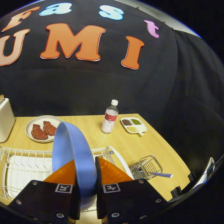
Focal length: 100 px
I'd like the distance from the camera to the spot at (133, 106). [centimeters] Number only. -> 84.4
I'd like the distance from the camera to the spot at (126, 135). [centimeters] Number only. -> 53.7
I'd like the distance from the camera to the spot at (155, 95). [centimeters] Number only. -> 86.3
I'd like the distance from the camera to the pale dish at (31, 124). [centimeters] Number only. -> 38.7
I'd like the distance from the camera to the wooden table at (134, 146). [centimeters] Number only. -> 46.7
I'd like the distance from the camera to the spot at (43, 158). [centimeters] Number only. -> 26.9
